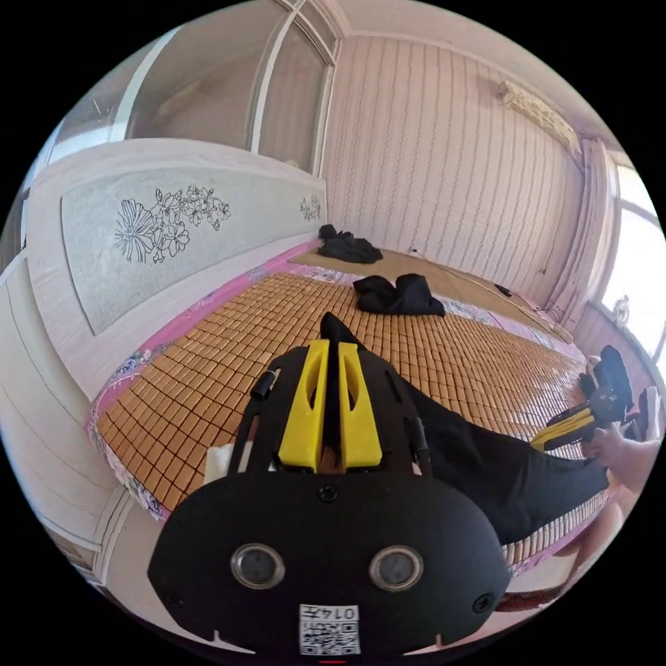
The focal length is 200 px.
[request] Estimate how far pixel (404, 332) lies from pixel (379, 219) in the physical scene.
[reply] About 5.5 ft.
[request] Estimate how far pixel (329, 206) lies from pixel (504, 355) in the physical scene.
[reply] About 6.9 ft.
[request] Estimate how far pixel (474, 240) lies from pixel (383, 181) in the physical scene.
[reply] About 3.8 ft.
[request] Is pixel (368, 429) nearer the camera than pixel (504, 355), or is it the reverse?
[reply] Pixel (368, 429) is the nearer one.
